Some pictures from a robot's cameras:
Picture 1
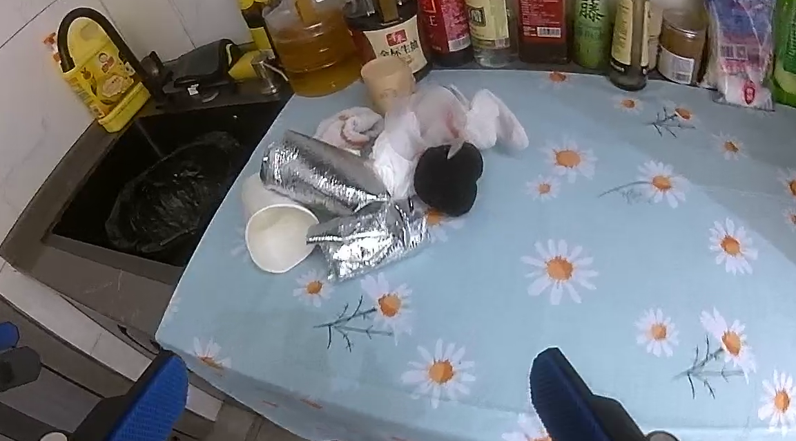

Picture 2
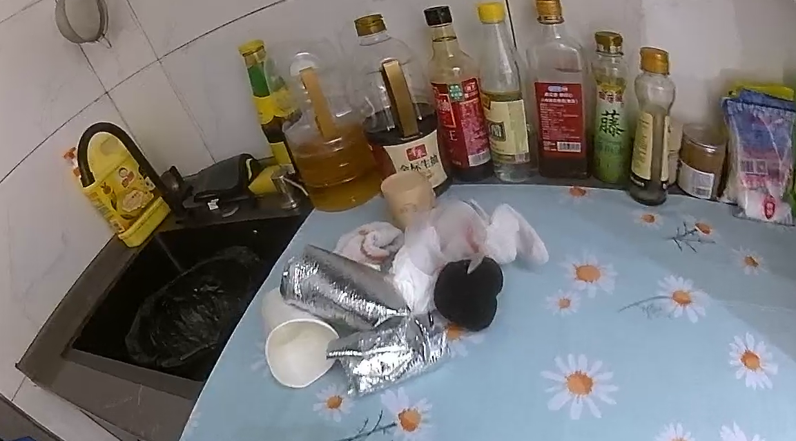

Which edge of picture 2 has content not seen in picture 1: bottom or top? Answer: top
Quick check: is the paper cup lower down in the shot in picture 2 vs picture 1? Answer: yes
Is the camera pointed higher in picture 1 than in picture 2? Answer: no
